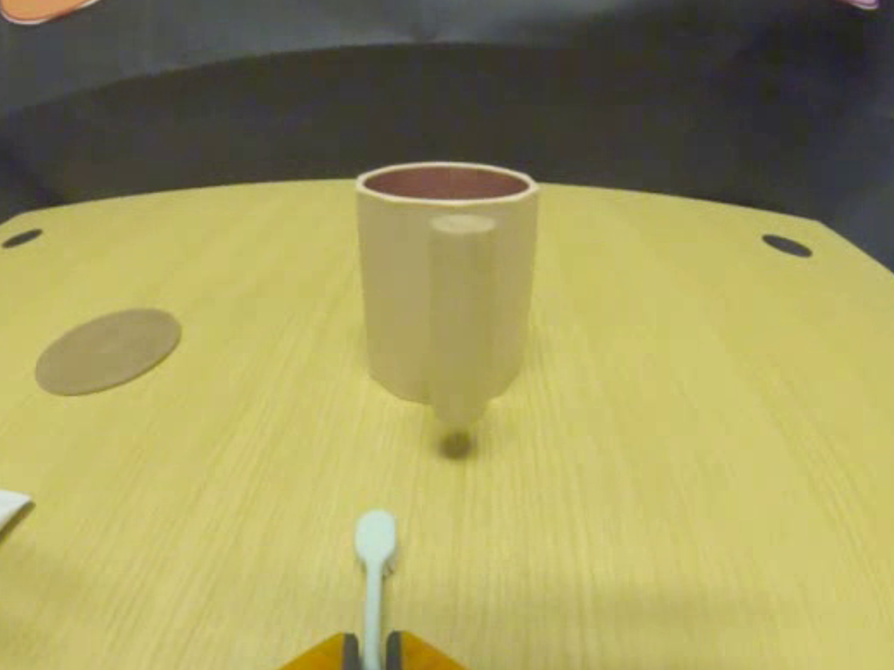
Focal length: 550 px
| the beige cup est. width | 72 millimetres |
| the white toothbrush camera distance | 192 millimetres |
